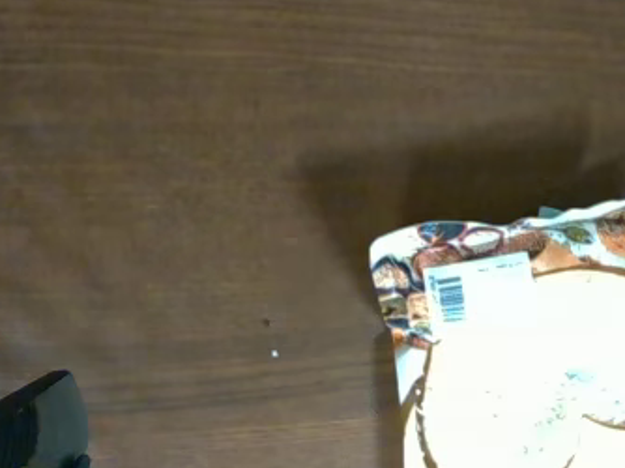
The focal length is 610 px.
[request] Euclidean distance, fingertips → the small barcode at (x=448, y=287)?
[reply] 18.6 cm.
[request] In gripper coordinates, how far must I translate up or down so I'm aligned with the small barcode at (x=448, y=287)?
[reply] Down: 9.0 cm.
